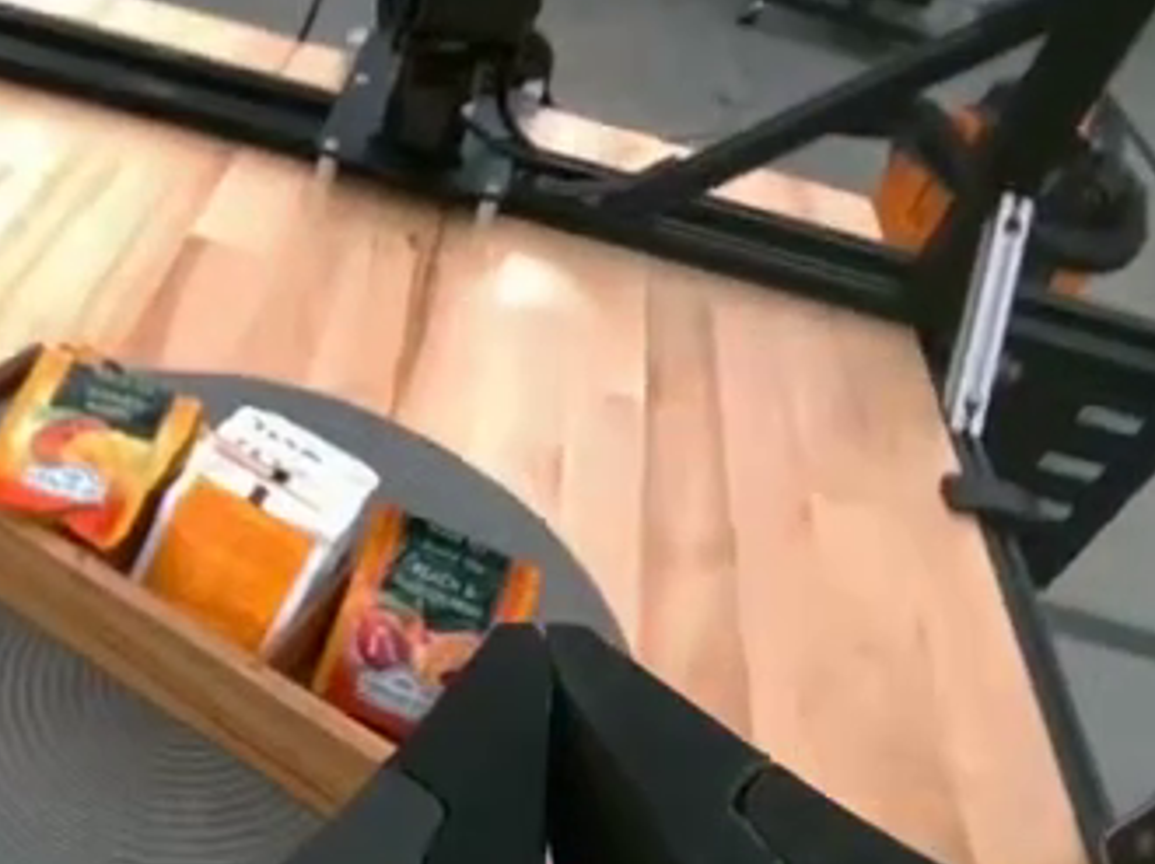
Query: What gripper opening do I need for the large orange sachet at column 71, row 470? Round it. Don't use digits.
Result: six centimetres
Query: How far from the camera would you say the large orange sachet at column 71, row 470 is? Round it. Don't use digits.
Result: forty-two centimetres
